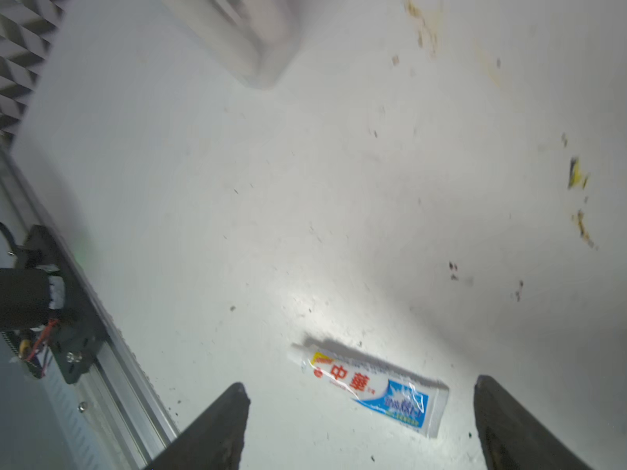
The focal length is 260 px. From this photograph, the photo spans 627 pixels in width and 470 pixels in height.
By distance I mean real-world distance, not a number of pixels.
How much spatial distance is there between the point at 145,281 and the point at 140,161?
122 millimetres

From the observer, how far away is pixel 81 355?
0.297m

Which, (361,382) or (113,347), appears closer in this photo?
(361,382)

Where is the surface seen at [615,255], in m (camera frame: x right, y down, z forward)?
(0.154, 0.009, 0.115)

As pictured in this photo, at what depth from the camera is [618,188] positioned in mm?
119

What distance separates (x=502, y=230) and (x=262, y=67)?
0.229m

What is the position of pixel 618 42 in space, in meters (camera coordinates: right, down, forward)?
(0.166, -0.099, 0.127)

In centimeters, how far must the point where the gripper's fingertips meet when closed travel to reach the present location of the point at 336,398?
9.6

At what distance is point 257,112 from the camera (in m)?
0.240

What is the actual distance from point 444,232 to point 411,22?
0.468 ft

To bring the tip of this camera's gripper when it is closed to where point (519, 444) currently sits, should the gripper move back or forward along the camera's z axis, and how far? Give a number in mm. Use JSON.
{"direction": "back", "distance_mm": 34}

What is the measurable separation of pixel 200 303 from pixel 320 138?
168 millimetres

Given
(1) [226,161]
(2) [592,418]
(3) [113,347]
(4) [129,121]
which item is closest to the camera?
(2) [592,418]

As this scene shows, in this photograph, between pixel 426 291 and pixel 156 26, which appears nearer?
pixel 426 291

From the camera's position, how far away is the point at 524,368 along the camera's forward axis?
12.7 cm

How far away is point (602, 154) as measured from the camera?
124mm

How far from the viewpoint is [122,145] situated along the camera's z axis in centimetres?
32.7

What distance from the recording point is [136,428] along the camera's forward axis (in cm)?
26.1

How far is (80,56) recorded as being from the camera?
1.318ft

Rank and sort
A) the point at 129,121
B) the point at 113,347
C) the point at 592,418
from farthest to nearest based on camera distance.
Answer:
the point at 129,121 > the point at 113,347 > the point at 592,418

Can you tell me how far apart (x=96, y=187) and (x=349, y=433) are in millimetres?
367

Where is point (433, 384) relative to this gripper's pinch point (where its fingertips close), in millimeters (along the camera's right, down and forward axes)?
(60, 29, 55)

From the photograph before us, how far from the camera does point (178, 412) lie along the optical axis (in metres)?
0.238

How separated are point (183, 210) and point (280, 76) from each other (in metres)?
0.145

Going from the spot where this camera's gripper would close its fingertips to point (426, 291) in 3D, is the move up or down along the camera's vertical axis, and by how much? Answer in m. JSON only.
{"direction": "up", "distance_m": 0.021}

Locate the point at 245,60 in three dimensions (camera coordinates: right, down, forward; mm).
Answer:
(-52, -130, 223)

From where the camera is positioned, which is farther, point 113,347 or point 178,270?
point 113,347
